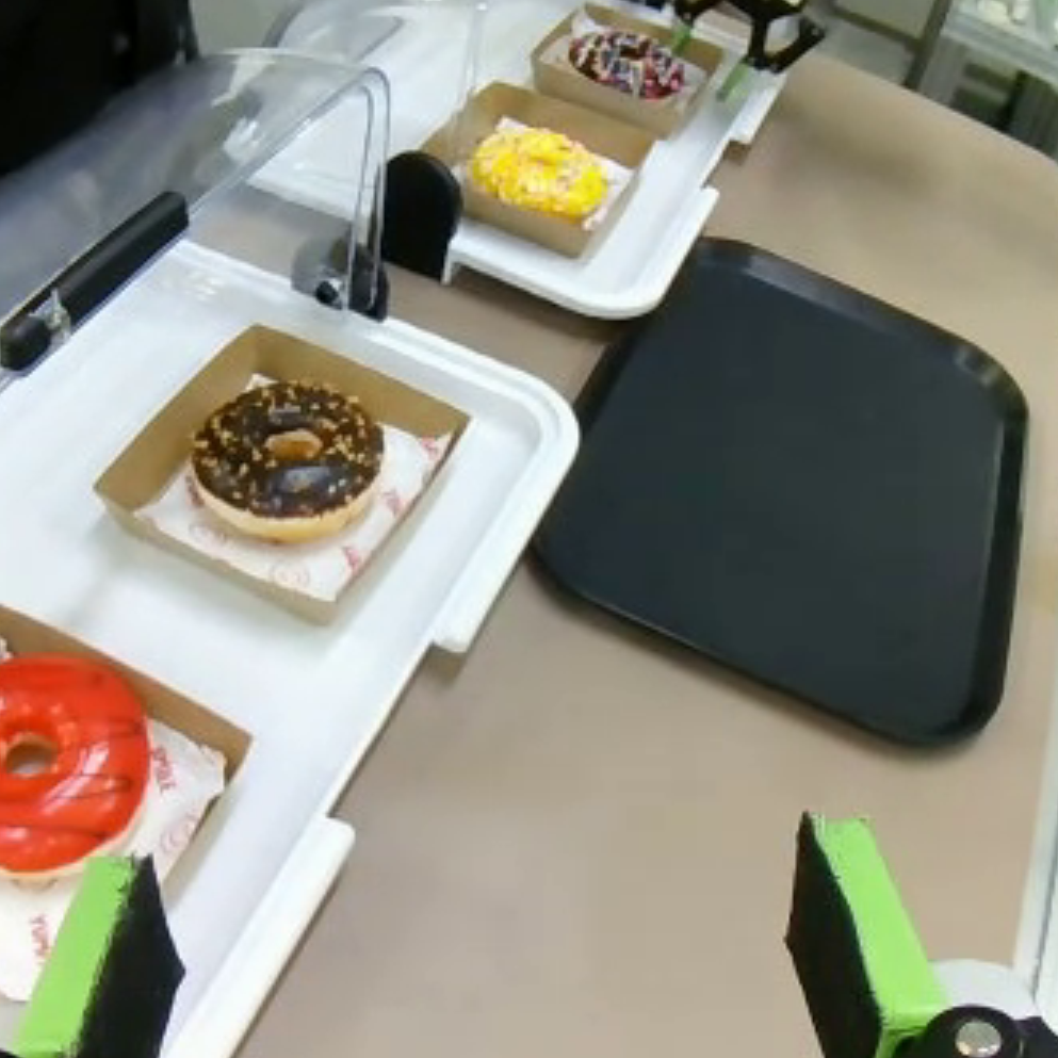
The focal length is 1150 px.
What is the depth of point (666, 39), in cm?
89.2
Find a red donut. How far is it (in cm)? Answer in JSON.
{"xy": [36, 755], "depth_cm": 41.9}
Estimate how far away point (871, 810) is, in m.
0.491
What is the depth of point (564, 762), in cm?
48.8
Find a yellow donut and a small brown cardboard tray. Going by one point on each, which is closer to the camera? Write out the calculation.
Yellow donut: pixel (538, 171), depth ~ 71.5 cm
Small brown cardboard tray: pixel (135, 481), depth ~ 52.3 cm
Comparison: 52.3 < 71.5
Closer: small brown cardboard tray
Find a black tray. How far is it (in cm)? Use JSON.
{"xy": [787, 497], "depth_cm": 60.7}
